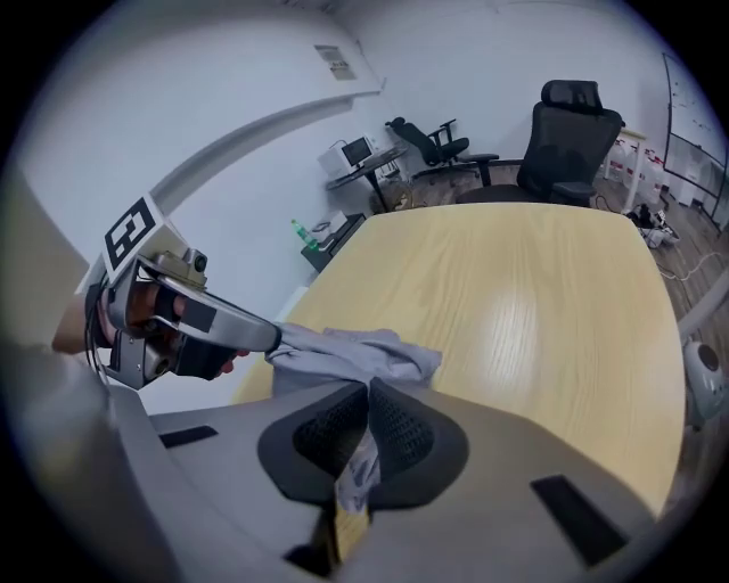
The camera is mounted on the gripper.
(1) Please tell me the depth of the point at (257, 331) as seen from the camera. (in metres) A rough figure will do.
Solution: about 0.11 m
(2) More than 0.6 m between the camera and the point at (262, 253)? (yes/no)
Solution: yes
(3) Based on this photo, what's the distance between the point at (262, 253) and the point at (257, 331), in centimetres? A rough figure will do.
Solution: about 140 cm
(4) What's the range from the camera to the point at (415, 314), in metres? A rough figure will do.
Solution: about 0.22 m
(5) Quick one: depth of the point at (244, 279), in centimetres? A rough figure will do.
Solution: about 116 cm
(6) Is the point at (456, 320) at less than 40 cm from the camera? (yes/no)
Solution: yes
